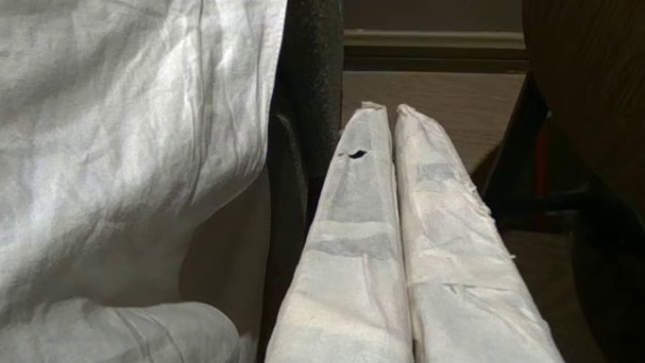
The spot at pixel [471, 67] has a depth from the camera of 96.2cm.
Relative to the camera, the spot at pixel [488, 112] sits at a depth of 95.5cm.
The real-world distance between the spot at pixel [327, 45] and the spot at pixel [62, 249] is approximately 39.5cm.
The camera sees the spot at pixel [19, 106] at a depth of 17.5cm.
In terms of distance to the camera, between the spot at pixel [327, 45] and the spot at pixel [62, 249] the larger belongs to the spot at pixel [327, 45].
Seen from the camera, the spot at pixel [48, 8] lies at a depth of 18.8cm.
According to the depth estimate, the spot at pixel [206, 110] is 23.4cm from the camera.
